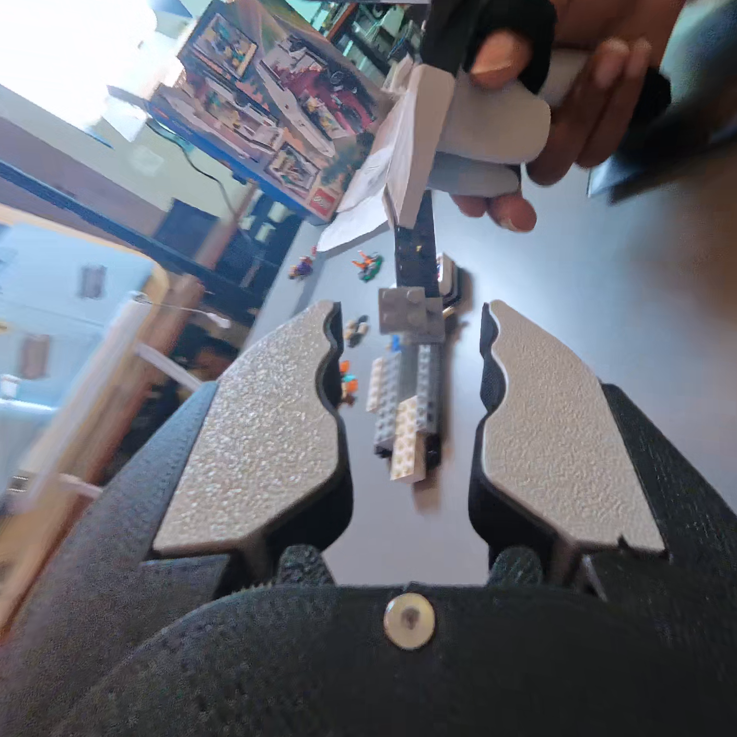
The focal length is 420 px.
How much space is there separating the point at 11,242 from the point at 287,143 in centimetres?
33.3

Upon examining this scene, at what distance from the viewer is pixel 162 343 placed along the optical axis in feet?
5.22

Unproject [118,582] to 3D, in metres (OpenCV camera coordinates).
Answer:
(-0.033, 0.028, 0.064)

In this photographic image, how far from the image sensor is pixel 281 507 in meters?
0.07

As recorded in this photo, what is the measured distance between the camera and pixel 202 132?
1.785 ft

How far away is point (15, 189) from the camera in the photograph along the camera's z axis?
10.276ft

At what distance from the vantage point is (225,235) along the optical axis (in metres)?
1.89

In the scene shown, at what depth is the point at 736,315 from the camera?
0.14 m

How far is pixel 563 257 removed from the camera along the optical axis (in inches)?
8.65

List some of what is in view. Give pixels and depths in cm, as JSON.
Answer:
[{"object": "lego set box", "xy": [281, 103], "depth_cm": 56.6}, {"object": "grey plate", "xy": [408, 312], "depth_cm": 14.6}]

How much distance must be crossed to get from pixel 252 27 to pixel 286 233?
6.253 feet

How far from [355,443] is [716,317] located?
0.748ft

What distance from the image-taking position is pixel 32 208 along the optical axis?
295.4cm

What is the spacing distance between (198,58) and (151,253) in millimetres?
1170

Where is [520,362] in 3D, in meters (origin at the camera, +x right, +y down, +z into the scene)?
(0.036, -0.002, 0.095)
